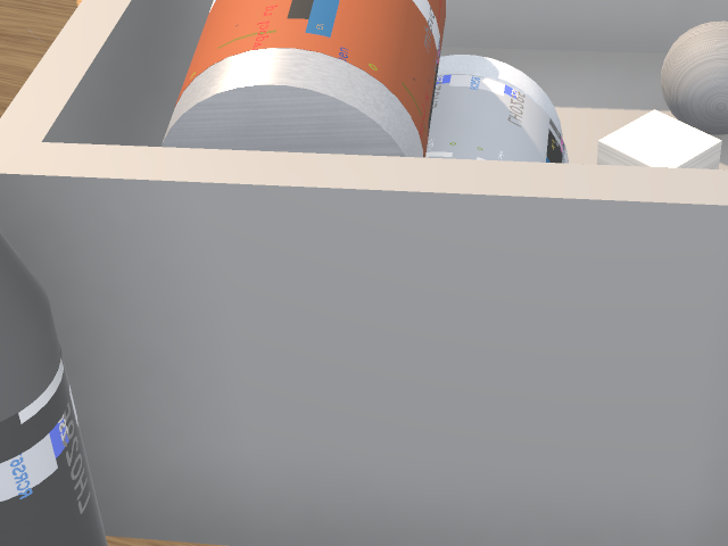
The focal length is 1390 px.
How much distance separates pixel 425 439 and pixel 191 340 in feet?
0.208

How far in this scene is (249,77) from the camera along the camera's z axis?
33.1 cm

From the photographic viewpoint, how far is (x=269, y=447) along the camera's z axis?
0.359m

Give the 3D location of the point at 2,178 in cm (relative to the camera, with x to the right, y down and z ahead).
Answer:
(-8.2, -2.2, 31.9)

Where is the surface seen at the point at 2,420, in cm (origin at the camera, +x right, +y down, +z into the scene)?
(-7.9, 3.2, 30.5)

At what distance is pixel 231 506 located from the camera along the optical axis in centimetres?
37.4

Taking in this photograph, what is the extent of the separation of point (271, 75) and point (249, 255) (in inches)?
1.72

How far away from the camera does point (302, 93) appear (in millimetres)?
328

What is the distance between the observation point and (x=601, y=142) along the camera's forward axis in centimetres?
47.9

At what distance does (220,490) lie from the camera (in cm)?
37.1

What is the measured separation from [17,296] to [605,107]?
31.4 cm

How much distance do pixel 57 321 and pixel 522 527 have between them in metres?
0.130

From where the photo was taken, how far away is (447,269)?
315 millimetres

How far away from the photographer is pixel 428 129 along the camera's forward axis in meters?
0.366

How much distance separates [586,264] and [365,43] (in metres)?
0.083

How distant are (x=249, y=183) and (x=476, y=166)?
0.166 ft

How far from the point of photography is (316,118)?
33.2 cm

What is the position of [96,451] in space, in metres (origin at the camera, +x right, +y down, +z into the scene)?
(-0.071, 0.047, 0.369)
